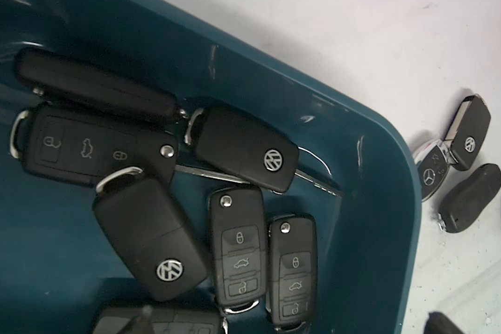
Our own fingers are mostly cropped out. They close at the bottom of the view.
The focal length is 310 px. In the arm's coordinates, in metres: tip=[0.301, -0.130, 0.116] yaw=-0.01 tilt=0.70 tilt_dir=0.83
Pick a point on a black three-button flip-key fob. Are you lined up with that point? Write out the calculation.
Black three-button flip-key fob: at (235, 204)
Spot straight below the gripper: (211, 257)
Gap right in the picture ~ 0.015 m
Gap up in the picture ~ 0.024 m
Picture right, in the arm's axes = (cos(yaw), sin(yaw)) = (cos(-0.01), sin(-0.01)) = (1.000, -0.010)
Picture up, in the arm's axes = (-sin(yaw), cos(yaw)) = (0.010, 1.000)
Move = gap right * picture right + gap up * picture up = 0.015 * (1.000, -0.010) + 0.024 * (0.010, 1.000) = (0.015, 0.024) m
Target = tip + move = (0.301, -0.130) + (0.015, 0.024) = (0.316, -0.106) m
Length of the move = sqrt(0.015**2 + 0.024**2) = 0.028 m
Lined up (within 0.02 m)? 0.028 >= 0.02, so no
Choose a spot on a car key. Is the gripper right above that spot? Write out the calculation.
Car key: at (144, 224)
Spot straight below the gripper: (211, 257)
Gap right in the picture ~ -0.032 m
Gap up in the picture ~ 0.021 m
Picture right, in the arm's axes = (cos(yaw), sin(yaw)) = (cos(-0.01), sin(-0.01)) = (1.000, -0.010)
Picture up, in the arm's axes = (-sin(yaw), cos(yaw)) = (0.010, 1.000)
Move = gap right * picture right + gap up * picture up = -0.032 * (1.000, -0.010) + 0.021 * (0.010, 1.000) = (-0.032, 0.021) m
Target = tip + move = (0.301, -0.130) + (-0.032, 0.021) = (0.269, -0.109) m
Length of the move = sqrt((-0.032)**2 + 0.021**2) = 0.038 m
Lined up (within 0.02 m)? 0.038 >= 0.02, so no
